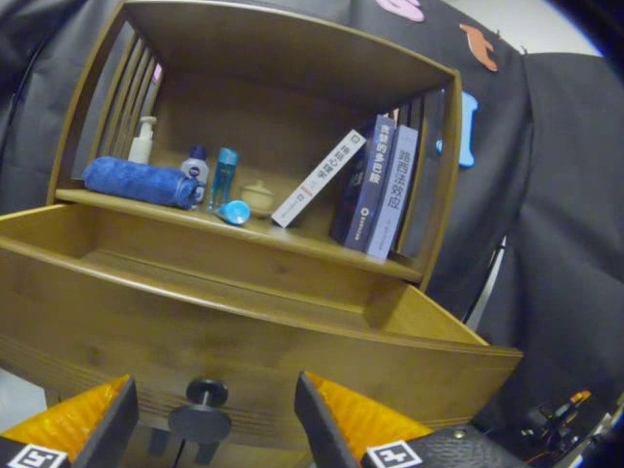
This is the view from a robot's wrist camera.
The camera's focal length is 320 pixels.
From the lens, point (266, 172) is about 73.4 centimeters away.
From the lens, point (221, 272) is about 49.8 centimeters away.
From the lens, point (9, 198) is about 50.6 centimeters away.
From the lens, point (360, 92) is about 64.9 centimeters away.
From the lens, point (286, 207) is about 57.9 centimeters away.
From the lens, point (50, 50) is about 48.8 centimeters away.
